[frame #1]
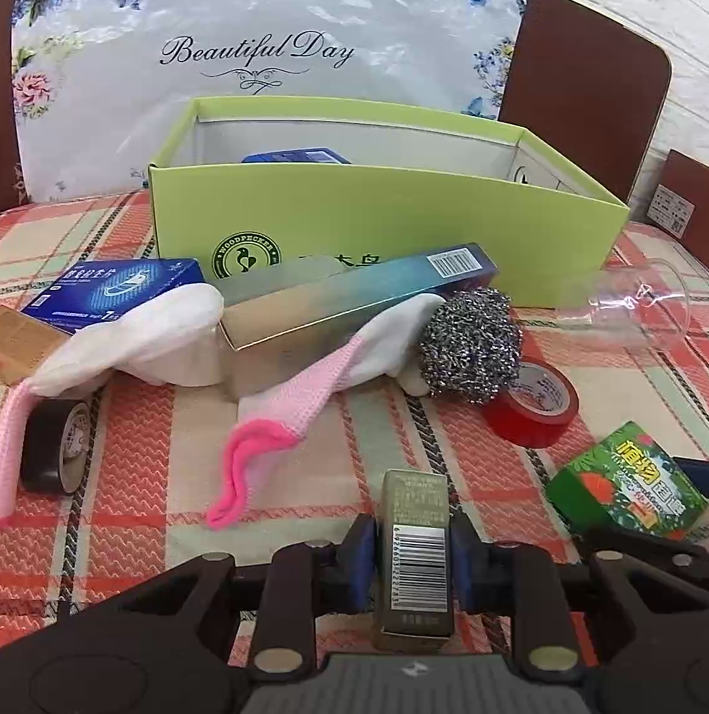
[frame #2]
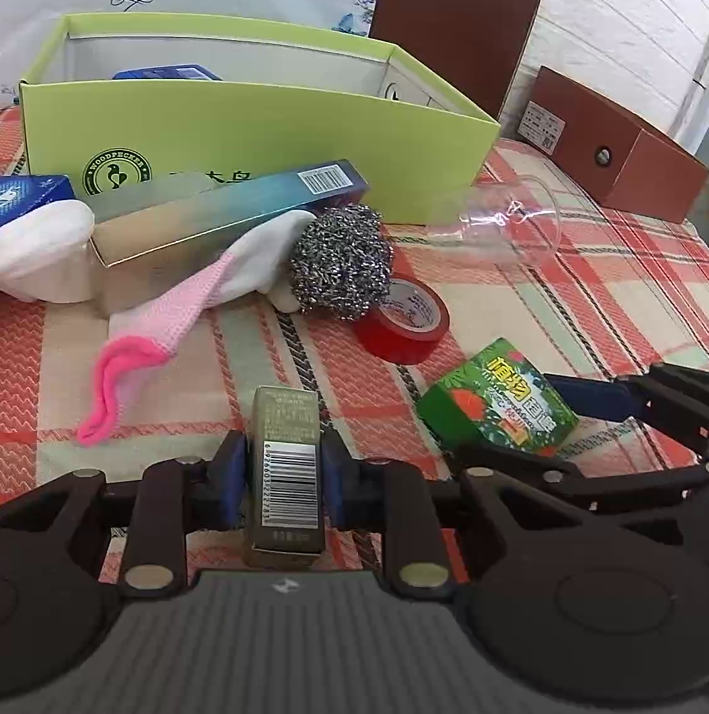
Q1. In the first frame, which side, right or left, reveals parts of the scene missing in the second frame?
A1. left

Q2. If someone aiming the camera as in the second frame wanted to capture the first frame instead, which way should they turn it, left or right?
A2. left

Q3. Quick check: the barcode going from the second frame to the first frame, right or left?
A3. right

